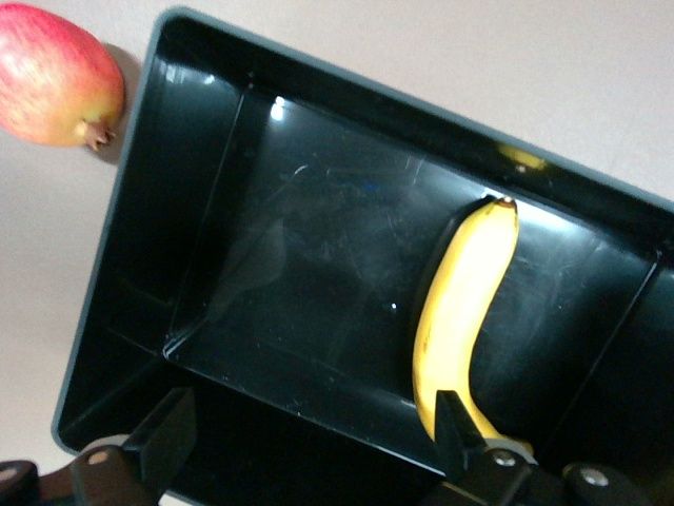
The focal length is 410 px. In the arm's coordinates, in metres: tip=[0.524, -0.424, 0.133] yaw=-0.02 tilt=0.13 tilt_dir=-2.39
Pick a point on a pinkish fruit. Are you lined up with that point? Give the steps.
Pinkish fruit: at (61, 83)
Where the gripper would land: (343, 310)
Offset right in the image ≈ -0.148 m
Offset up in the image ≈ 0.149 m
Image right, in the arm's axes = (cos(yaw), sin(yaw)) = (cos(-0.02), sin(-0.02)) = (1.000, -0.020)
Image up, in the arm's axes = (-sin(yaw), cos(yaw)) = (0.020, 1.000)
Move = offset right * image right + offset up * image up = -0.148 * (1.000, -0.020) + 0.149 * (0.020, 1.000) = (-0.145, 0.152) m
Goal = tip + move = (0.524, -0.424) + (-0.145, 0.152) = (0.379, -0.272) m
Distance to move = sqrt((-0.145)^2 + 0.152^2) = 0.210 m
Lined up (within 0.02 m)? 0.210 >= 0.02, so no
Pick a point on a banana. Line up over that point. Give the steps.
Banana: at (480, 250)
Where the gripper would land: (343, 310)
Offset right in the image ≈ 0.087 m
Offset up in the image ≈ 0.050 m
Image right, in the arm's axes = (cos(yaw), sin(yaw)) = (cos(-0.02), sin(-0.02)) = (1.000, -0.020)
Image up, in the arm's axes = (-sin(yaw), cos(yaw)) = (0.020, 1.000)
Move = offset right * image right + offset up * image up = 0.087 * (1.000, -0.020) + 0.050 * (0.020, 1.000) = (0.088, 0.048) m
Goal = tip + move = (0.524, -0.424) + (0.088, 0.048) = (0.612, -0.376) m
Distance to move = sqrt(0.088^2 + 0.048^2) = 0.100 m
Already lined up (within 0.02 m)? 0.100 >= 0.02, so no
